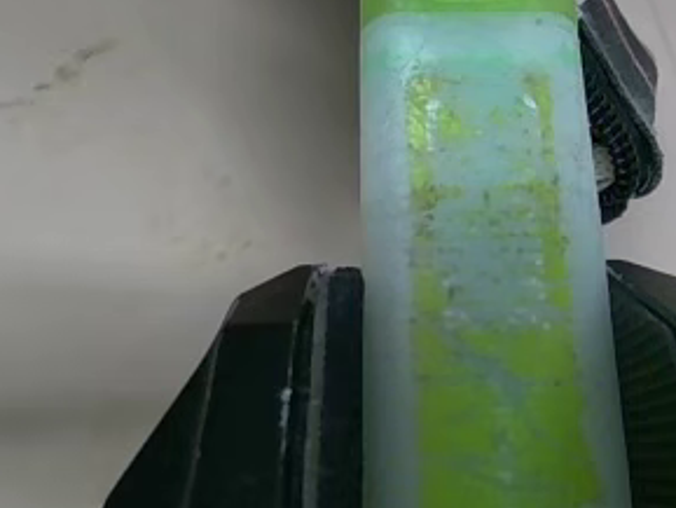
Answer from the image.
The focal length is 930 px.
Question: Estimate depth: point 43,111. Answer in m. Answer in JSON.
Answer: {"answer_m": 0.155}

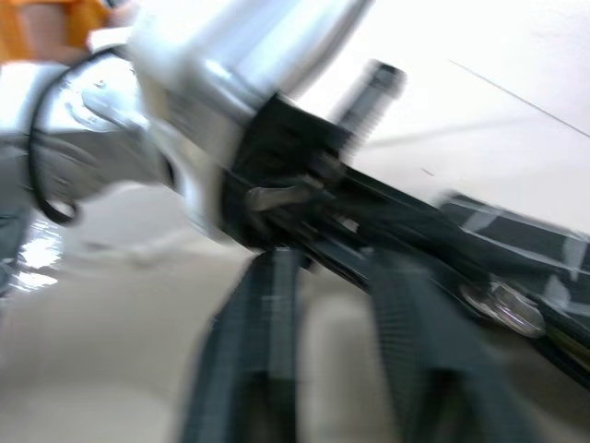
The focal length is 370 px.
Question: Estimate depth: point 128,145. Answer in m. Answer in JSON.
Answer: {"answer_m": 0.157}

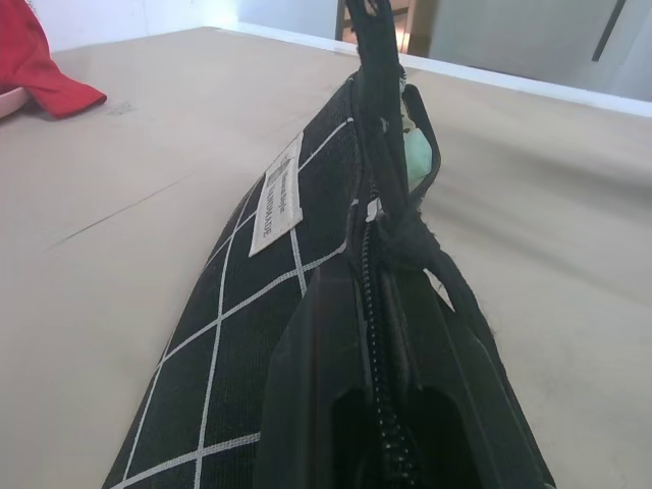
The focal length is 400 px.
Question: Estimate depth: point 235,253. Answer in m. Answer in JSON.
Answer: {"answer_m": 0.167}

